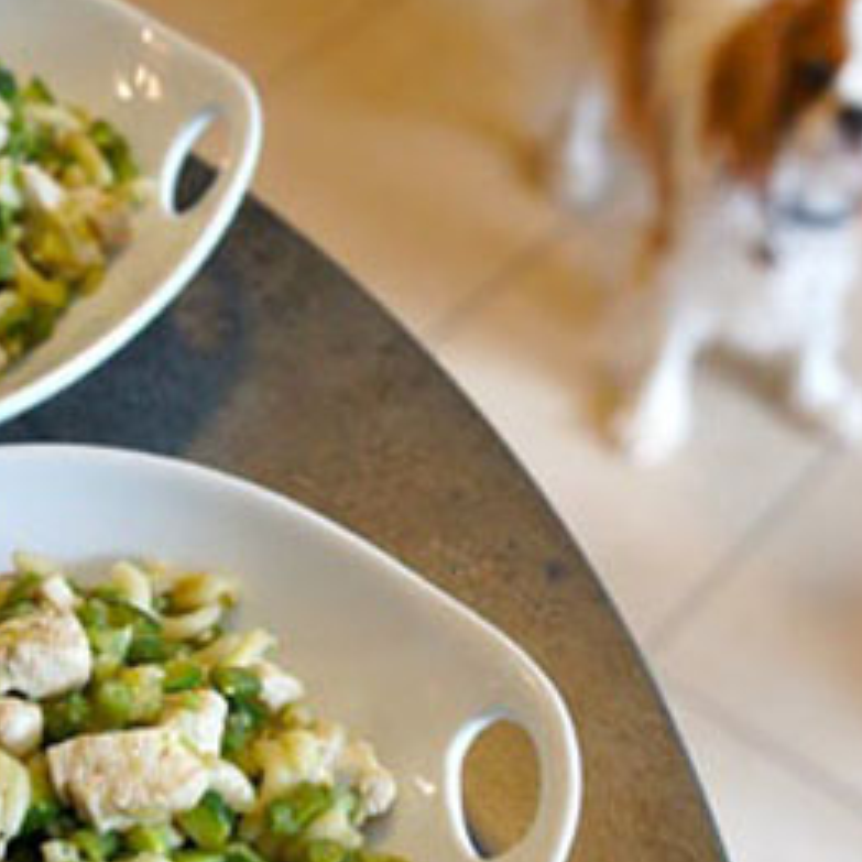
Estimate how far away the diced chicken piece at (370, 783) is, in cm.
70.5
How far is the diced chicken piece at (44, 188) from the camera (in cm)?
83.0
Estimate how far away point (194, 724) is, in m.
0.68
